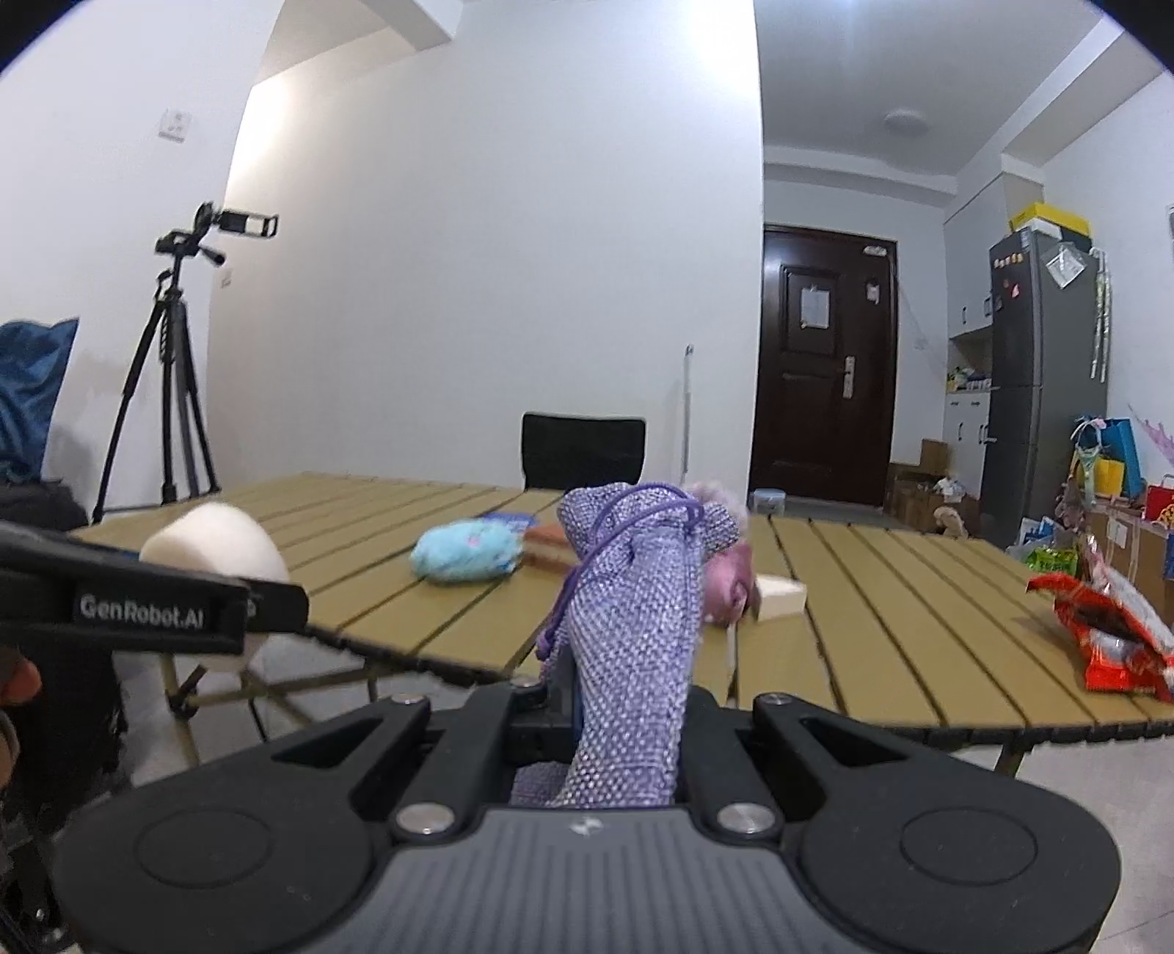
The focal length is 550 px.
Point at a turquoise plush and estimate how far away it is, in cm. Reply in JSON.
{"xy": [462, 551], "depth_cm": 40.1}
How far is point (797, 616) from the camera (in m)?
0.380
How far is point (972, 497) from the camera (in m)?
2.982
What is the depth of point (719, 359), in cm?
182.2
